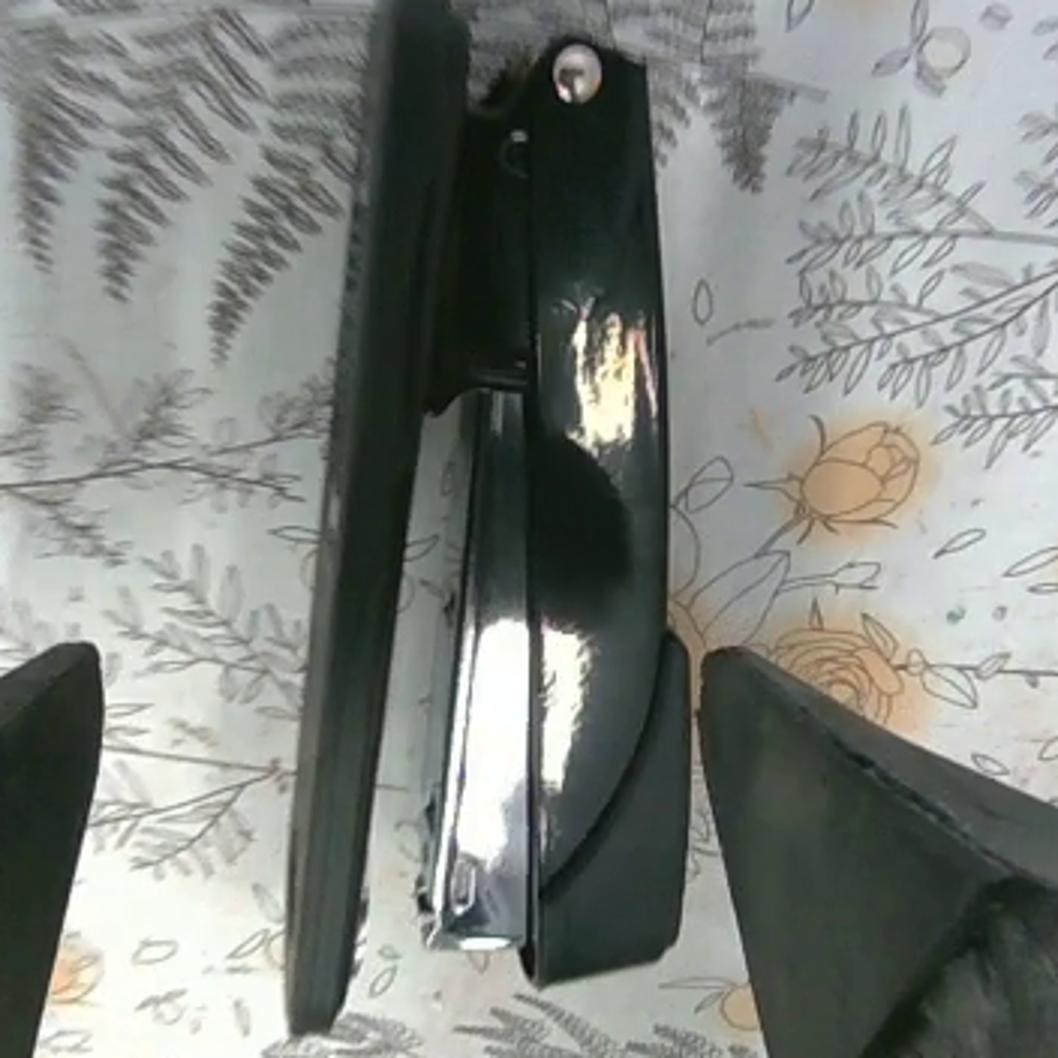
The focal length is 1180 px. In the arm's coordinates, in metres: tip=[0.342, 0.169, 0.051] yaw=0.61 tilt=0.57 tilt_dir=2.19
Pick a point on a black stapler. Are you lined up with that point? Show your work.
Black stapler: at (515, 455)
Where the gripper would land: (400, 632)
Gap right in the picture ≈ 0.015 m
Gap up in the picture ≈ 0.024 m
Picture right, in the arm's axes = (cos(yaw), sin(yaw)) = (cos(0.61), sin(0.61)) = (0.820, 0.573)
Picture up, in the arm's axes = (-sin(yaw), cos(yaw)) = (-0.573, 0.820)
Move = gap right * picture right + gap up * picture up = 0.015 * (0.820, 0.573) + 0.024 * (-0.573, 0.820) = (-0.001, 0.028) m
New position = tip + move = (0.342, 0.169) + (-0.001, 0.028) = (0.341, 0.197) m
Distance to move = sqrt((-0.001)^2 + 0.028^2) = 0.028 m
Lined up (within 0.02 m)? 0.028 >= 0.02, so no
